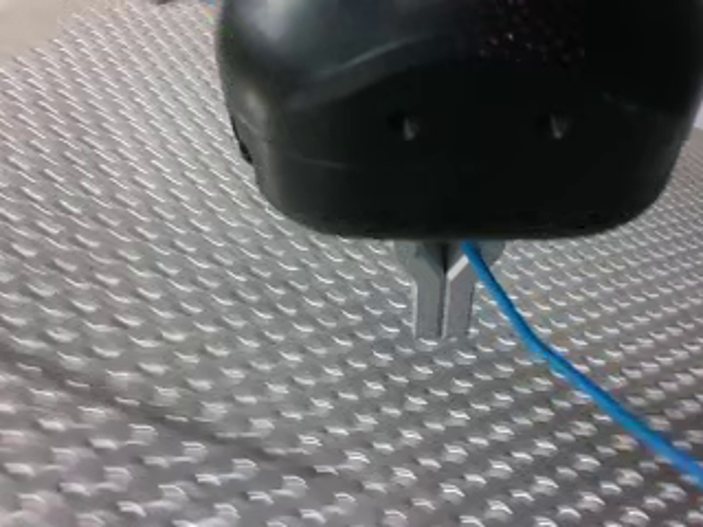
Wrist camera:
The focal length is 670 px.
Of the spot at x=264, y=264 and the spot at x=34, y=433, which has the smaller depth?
The spot at x=34, y=433
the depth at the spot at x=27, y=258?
32.2cm
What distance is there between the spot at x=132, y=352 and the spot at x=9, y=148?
16.6cm
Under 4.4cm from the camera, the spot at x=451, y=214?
No
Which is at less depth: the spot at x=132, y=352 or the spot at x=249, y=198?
The spot at x=132, y=352
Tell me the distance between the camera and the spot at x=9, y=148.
38.3cm
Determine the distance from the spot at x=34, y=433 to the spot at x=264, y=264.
13.8cm
